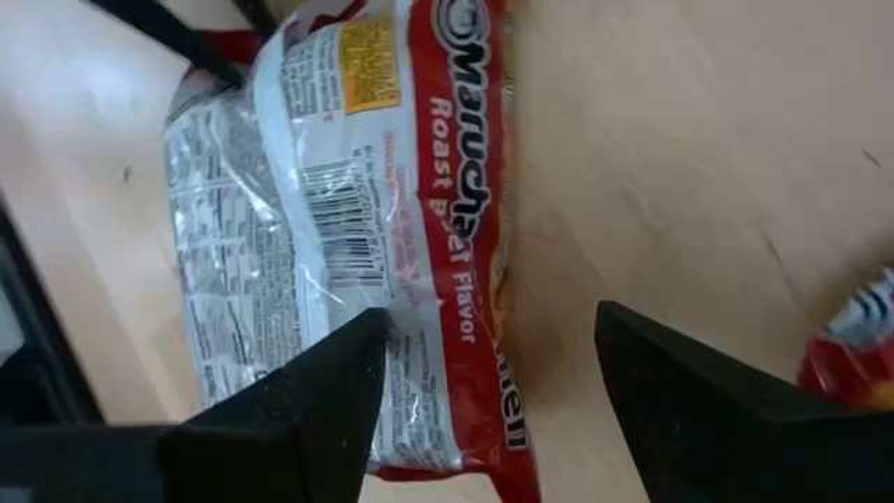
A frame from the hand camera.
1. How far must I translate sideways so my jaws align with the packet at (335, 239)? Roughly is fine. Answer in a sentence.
Seen from the wrist camera, the packet at (335, 239) is offset from the fingertips by 4 cm left.
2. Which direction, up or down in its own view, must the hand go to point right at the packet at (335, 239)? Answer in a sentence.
For pointing at the packet at (335, 239), the required shift in the wrist image is up.
